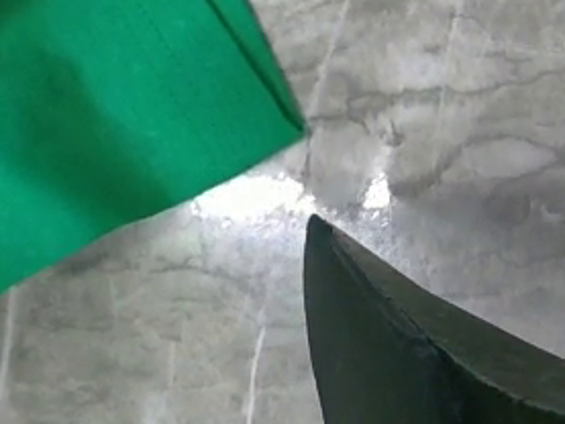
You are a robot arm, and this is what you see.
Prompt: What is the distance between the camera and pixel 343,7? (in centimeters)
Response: Approx. 16.5 centimeters

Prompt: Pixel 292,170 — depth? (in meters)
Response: Approx. 0.180 meters

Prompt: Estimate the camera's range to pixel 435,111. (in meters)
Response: Approx. 0.164 meters

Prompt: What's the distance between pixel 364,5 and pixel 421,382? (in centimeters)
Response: Approx. 9.6 centimeters

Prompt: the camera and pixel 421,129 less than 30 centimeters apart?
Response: Yes

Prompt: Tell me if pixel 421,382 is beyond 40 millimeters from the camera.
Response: Yes

